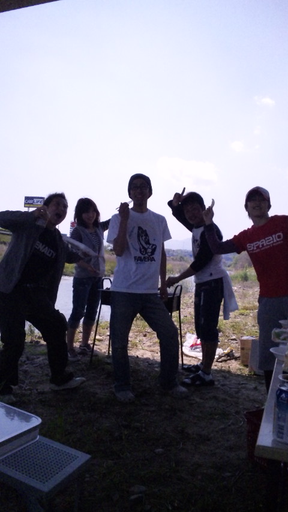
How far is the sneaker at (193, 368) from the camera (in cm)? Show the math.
Edges: (181, 369), (201, 367)
Physical span across the view ~ 18.9 cm
Span in pixels = sqrt((201 - 181)**2 + (369 - 367)**2) = 20 px
Focal length ~ 380 px
Distance from the camera = focal length * physical span / span in pixels = 380 * 18.9 / 20 = 359.1 cm
